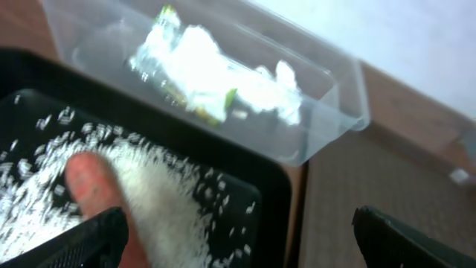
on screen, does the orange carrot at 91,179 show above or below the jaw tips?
In the 2D image, the orange carrot at 91,179 is above the jaw tips.

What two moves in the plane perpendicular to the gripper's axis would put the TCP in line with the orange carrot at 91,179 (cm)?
Shift 10.5 centimeters to the left and 3.1 centimeters down.

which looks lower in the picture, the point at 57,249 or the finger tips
The point at 57,249 is lower in the picture.

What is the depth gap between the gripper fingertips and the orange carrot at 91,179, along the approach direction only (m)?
About 0.068 meters along the axis.

